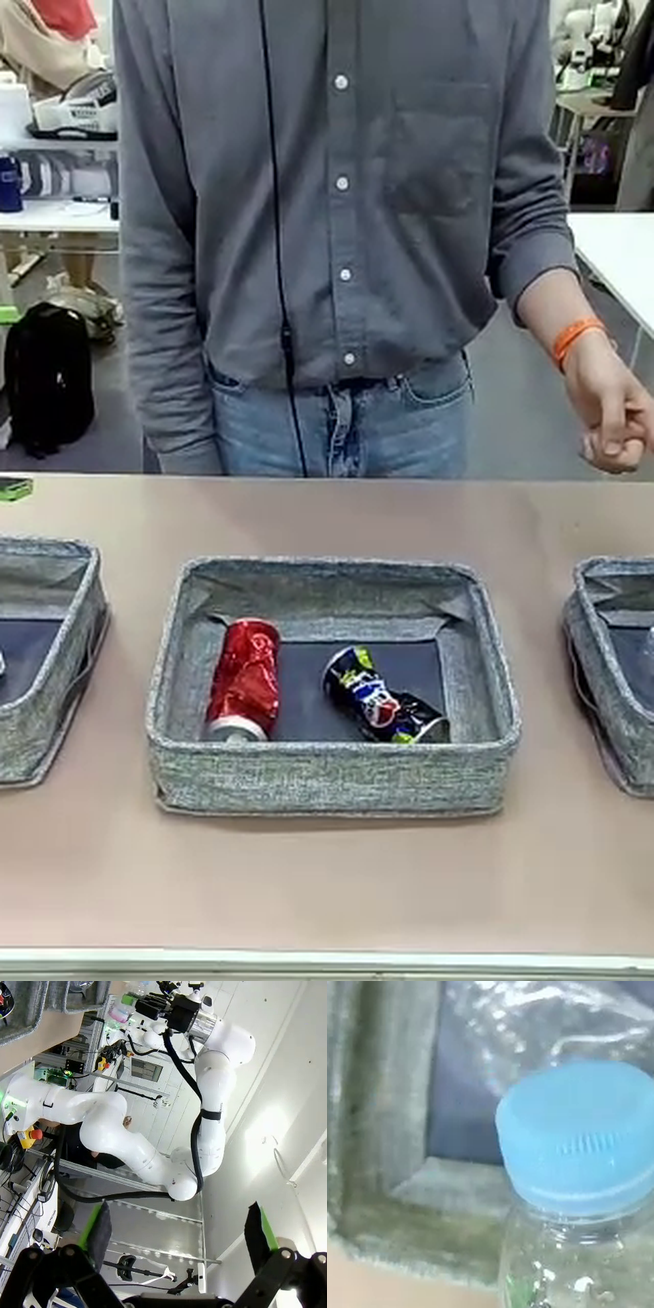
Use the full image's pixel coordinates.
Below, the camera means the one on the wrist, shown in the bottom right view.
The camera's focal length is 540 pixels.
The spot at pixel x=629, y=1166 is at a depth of 9.1 cm.
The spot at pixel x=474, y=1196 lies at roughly 32.5 cm from the camera.
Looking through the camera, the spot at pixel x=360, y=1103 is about 31.0 cm away.
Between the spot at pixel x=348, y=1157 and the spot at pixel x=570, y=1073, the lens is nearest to the spot at pixel x=570, y=1073.
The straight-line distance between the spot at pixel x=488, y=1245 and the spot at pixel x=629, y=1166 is 21.1 cm.
